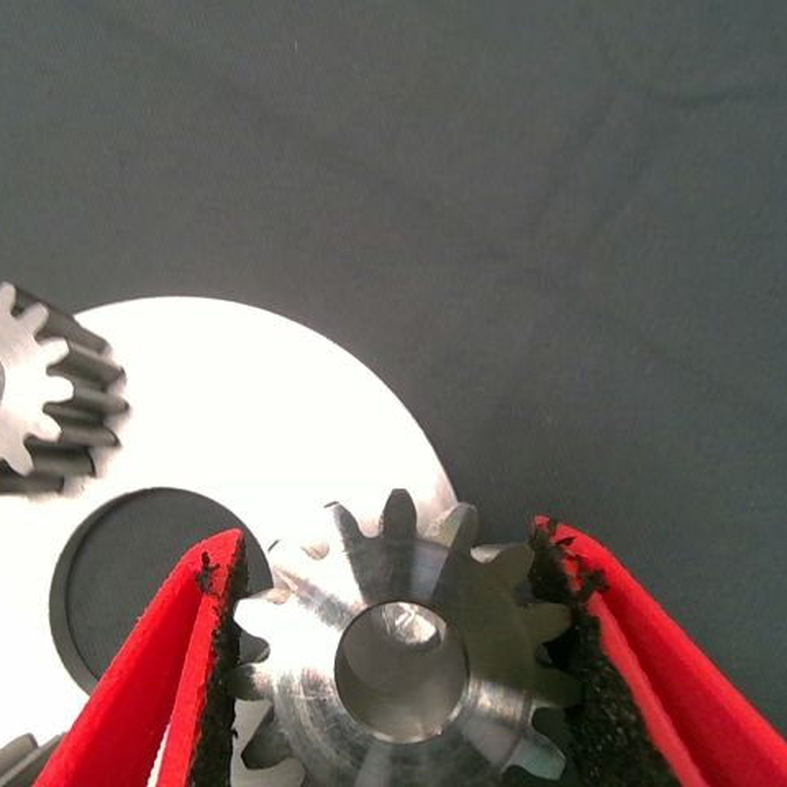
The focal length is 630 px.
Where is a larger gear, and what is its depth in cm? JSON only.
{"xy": [400, 676], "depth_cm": 7.5}
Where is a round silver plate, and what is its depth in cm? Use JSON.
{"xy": [254, 417], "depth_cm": 14.6}
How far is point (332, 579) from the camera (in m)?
0.079
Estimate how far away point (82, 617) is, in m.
0.147
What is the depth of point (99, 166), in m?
0.165
